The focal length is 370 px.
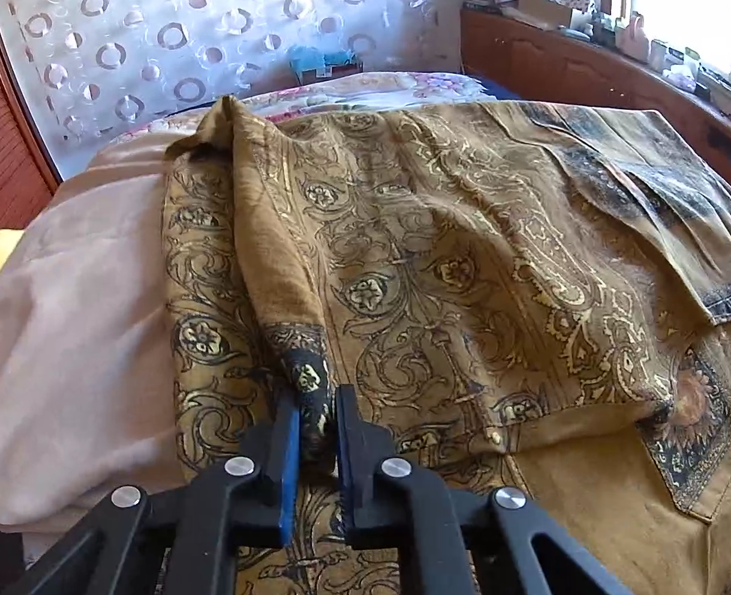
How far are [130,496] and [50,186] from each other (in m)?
1.15

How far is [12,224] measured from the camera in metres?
0.54

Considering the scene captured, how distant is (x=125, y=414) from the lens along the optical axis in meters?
0.10

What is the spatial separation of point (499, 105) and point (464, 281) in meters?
0.23

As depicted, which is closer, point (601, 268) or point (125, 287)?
point (125, 287)

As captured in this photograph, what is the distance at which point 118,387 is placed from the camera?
106mm

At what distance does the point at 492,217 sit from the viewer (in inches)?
7.18

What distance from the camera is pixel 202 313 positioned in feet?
0.40

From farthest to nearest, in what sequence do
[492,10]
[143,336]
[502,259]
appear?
[492,10] > [502,259] > [143,336]

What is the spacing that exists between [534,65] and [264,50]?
132.4 cm

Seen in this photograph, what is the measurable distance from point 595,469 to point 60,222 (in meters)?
0.29

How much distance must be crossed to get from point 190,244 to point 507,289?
13.8cm

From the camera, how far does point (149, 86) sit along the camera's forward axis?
137.6cm

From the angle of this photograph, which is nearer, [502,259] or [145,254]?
[145,254]

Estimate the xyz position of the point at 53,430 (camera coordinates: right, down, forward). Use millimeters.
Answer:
(-112, 49, 92)

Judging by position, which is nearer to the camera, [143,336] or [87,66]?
[143,336]

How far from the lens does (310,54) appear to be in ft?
5.09

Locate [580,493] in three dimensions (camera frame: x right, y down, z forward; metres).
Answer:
(0.083, 0.070, 0.106)

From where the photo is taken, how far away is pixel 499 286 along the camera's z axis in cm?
15.7

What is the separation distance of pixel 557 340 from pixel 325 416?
0.10 m

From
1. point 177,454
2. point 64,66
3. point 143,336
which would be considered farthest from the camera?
point 64,66

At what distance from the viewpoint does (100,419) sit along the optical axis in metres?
0.10

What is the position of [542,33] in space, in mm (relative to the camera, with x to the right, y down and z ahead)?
(865, -1203, 1245)
